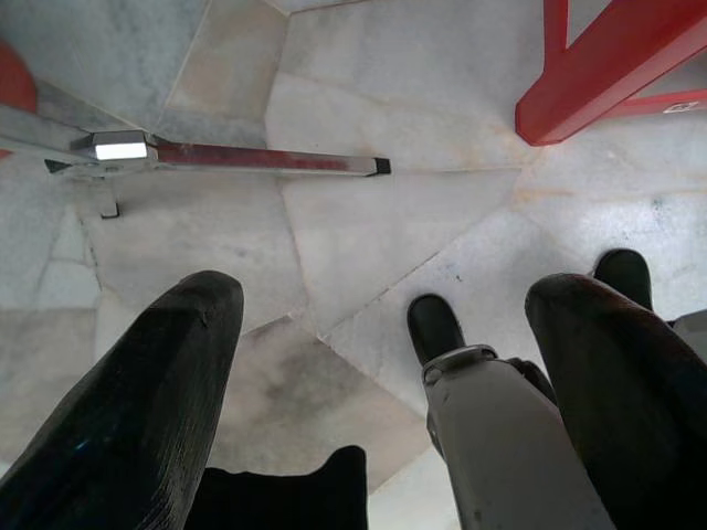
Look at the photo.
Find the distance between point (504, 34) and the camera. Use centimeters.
60.5 centimeters

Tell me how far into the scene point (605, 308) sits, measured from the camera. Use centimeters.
7.9 centimeters

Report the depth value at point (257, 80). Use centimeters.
63.7 centimeters

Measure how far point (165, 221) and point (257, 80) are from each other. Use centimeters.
24.7 centimeters

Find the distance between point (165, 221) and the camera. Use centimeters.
66.5 centimeters

